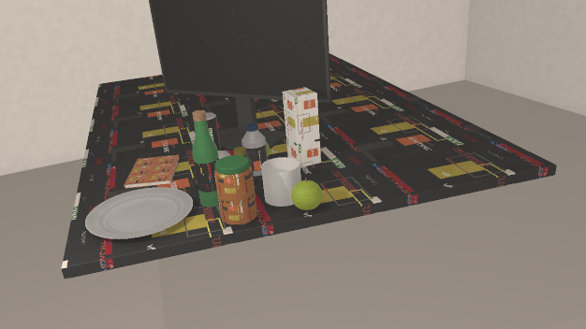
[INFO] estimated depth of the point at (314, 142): 1.42 metres
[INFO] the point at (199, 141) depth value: 1.20 metres
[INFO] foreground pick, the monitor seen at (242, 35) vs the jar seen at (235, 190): the jar
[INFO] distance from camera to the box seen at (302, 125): 1.39 metres
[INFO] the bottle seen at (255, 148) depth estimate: 1.37 metres
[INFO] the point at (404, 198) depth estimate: 1.23 metres
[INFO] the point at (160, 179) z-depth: 1.40 metres
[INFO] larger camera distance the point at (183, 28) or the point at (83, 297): the point at (83, 297)
